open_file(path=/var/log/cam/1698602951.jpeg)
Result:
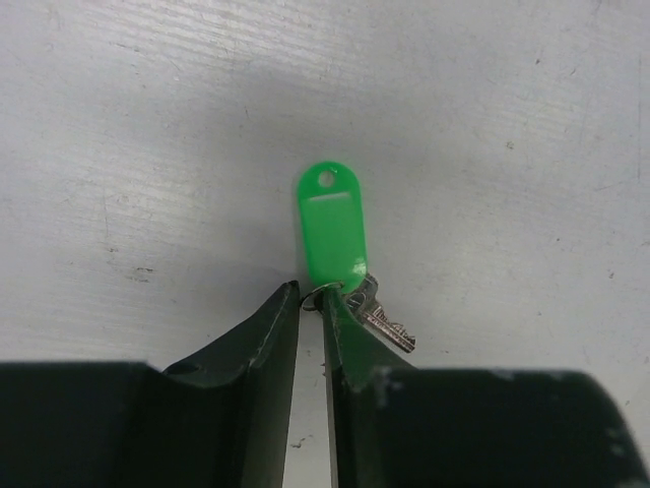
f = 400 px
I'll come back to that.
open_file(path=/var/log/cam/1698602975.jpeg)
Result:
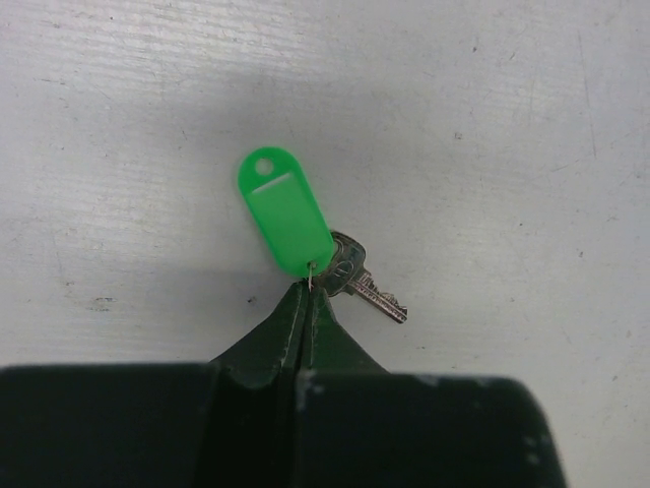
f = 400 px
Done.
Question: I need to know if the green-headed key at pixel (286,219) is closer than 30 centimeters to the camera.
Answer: Yes.

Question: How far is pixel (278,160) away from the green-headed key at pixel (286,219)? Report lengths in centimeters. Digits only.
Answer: 2.0

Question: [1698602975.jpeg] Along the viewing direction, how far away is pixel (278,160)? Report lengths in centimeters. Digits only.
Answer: 13.3

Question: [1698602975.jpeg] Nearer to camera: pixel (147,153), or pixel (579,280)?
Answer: pixel (147,153)

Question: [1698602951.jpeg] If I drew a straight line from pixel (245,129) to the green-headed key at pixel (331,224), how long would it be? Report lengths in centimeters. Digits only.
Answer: 4.3

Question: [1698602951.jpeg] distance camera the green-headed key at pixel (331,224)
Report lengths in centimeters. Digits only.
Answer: 14.2

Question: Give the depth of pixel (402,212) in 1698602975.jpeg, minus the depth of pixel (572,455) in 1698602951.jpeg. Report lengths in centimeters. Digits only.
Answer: 12.2

